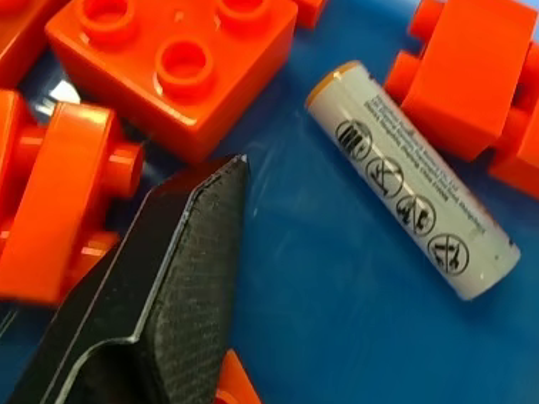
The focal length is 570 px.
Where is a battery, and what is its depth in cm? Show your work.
Location: (411, 179)
Endpoints: (328, 76), (497, 283)
Size in pixels = sqrt((497 - 328)**2 + (283 - 76)**2) = 267 px
Real size ~ 4.8 cm
Distance from the camera = focal length * real size / size in pixels = 570 * 4.8 / 267 = 10.2 cm
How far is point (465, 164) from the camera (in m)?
0.114
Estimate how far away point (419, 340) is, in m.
0.100
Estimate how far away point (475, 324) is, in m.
0.103
